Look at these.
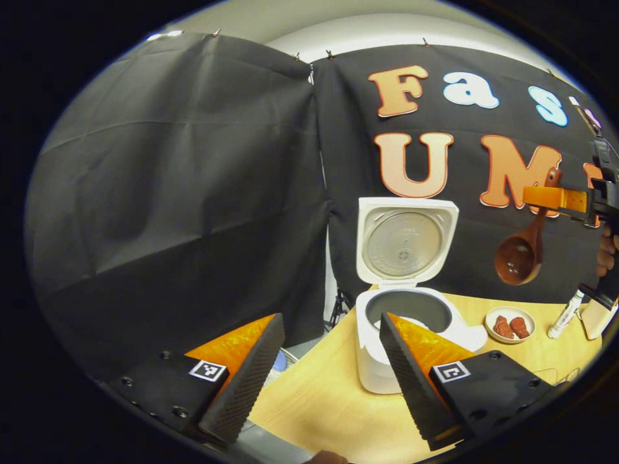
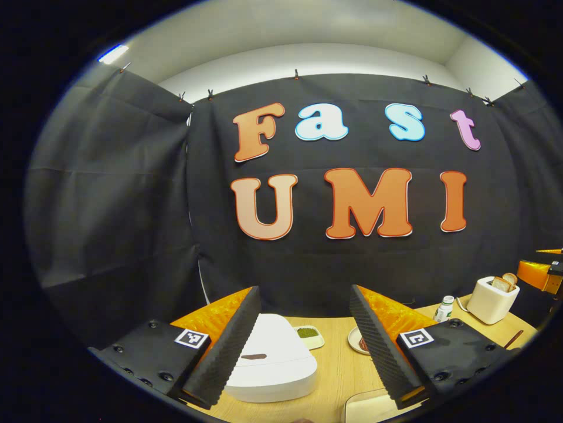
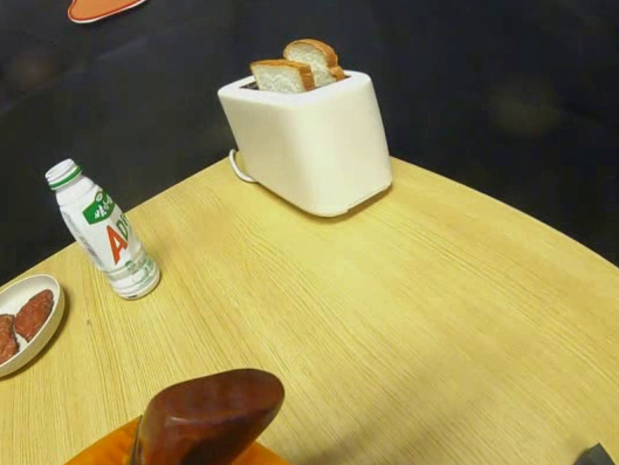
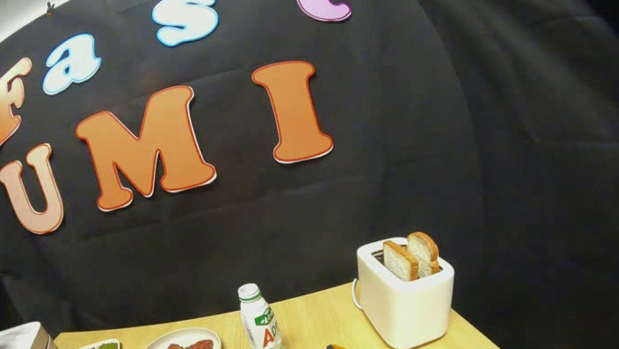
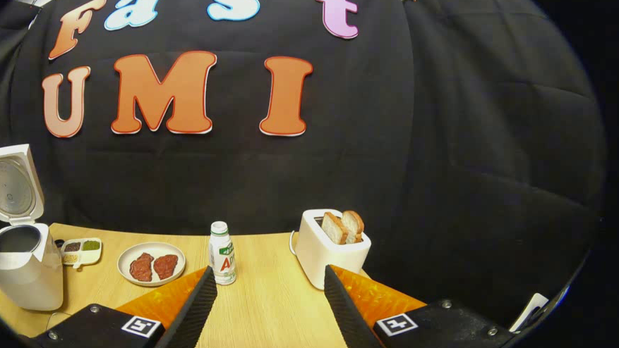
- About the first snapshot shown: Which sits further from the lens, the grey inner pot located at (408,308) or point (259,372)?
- The grey inner pot located at (408,308).
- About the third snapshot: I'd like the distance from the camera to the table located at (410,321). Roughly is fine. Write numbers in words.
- Three hundred eighteen millimetres.
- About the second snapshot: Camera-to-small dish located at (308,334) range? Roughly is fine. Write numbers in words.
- Five hundred forty-two millimetres.
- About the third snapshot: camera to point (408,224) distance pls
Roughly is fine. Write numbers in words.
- Four hundred twenty-seven millimetres.
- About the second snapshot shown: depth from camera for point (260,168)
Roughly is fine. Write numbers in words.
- Eight hundred thirty-one millimetres.
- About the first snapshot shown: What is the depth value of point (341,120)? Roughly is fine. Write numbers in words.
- Eight hundred sixty-seven millimetres.
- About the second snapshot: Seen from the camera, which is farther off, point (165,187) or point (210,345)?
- Point (165,187).
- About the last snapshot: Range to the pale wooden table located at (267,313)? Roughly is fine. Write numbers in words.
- Four hundred fourteen millimetres.
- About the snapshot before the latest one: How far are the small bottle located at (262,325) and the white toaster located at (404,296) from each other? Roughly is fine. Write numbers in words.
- Two hundred forty millimetres.
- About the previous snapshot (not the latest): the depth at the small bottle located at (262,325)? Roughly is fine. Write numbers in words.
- Four hundred nineteen millimetres.
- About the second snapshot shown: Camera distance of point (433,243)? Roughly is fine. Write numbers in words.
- Five hundred fifty-six millimetres.
